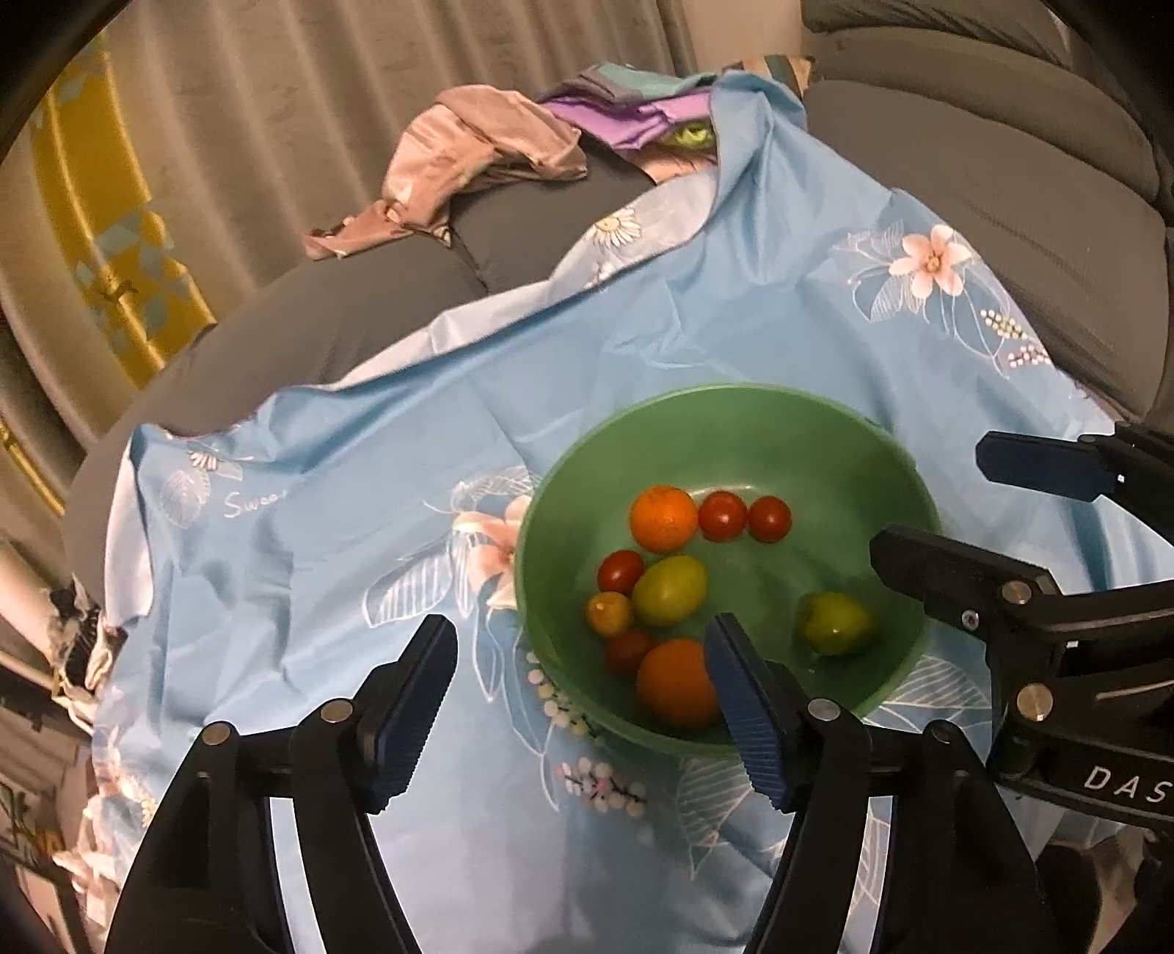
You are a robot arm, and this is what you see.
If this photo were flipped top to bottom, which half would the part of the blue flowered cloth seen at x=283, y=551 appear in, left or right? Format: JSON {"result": "left"}
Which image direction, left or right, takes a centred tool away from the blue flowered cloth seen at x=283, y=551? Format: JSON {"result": "right"}
